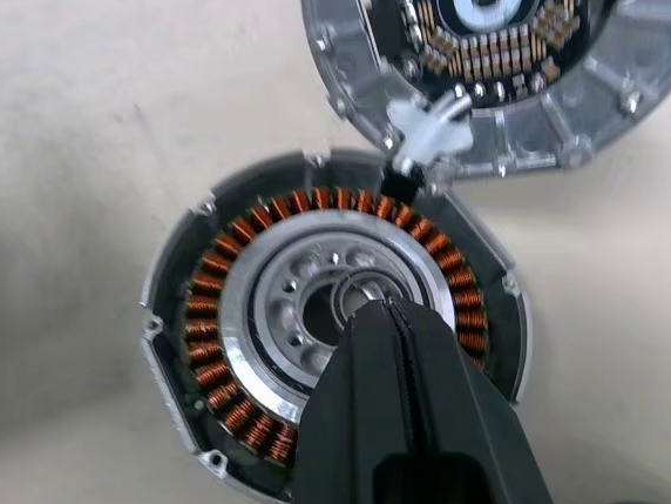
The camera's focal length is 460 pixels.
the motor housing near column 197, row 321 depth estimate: 11.4 centimetres
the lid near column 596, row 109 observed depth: 10.8 centimetres
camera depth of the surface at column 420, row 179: 13.1 centimetres
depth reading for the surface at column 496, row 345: 11.7 centimetres
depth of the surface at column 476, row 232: 12.6 centimetres
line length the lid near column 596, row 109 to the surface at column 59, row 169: 16.2 centimetres
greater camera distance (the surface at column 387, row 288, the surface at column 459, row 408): the surface at column 387, row 288
